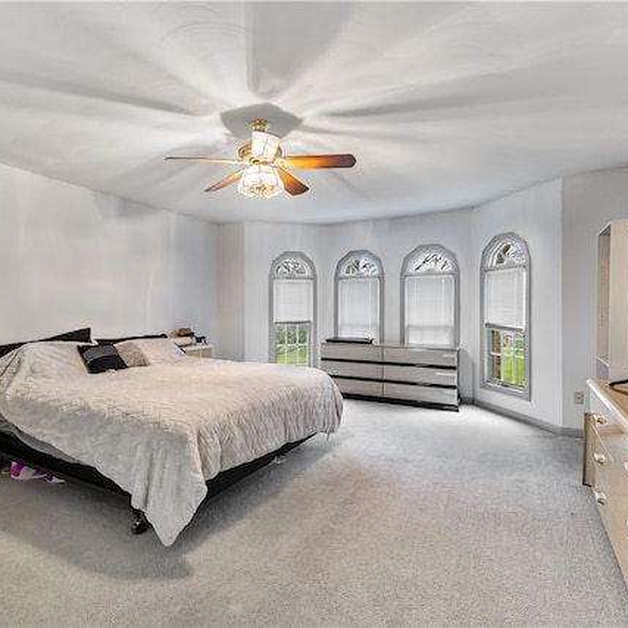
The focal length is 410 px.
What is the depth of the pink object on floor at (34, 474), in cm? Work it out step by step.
Edge pixels: (11, 463), (64, 482)
Physical size ≈ 42.5 cm
Size in the image = √((64 - 11)² + (482 - 463)²) = 56 px
Depth = focal length · physical size / size in the image = 410 · 42.5 / 56 = 311.2 cm
